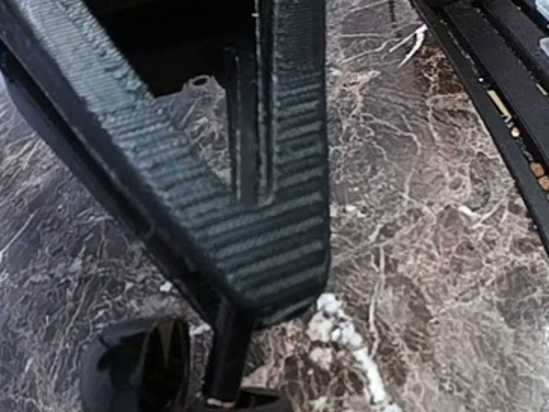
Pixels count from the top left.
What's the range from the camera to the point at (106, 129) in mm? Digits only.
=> 70
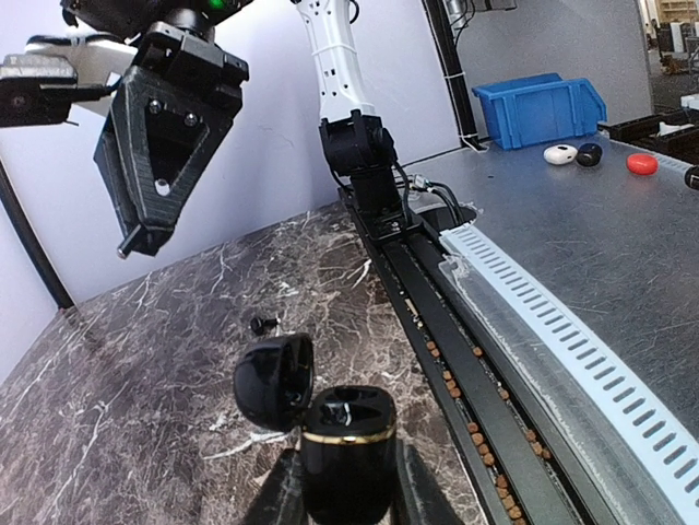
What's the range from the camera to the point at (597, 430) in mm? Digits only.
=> 166
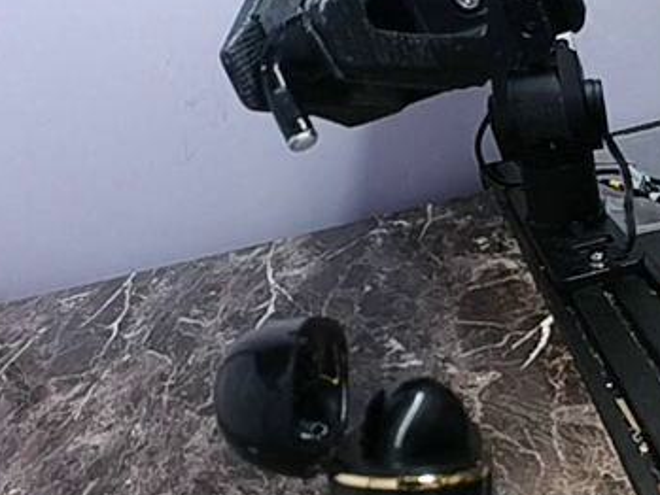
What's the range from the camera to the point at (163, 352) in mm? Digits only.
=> 530
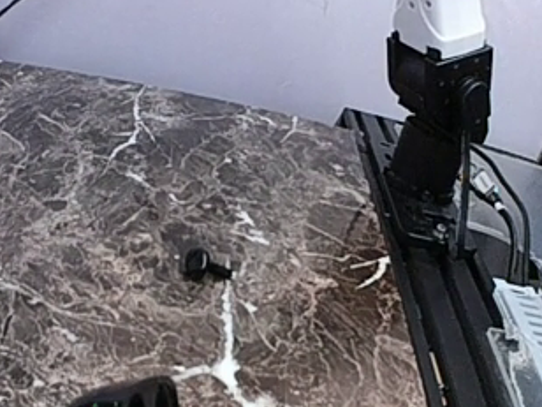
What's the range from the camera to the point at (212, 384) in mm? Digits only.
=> 286
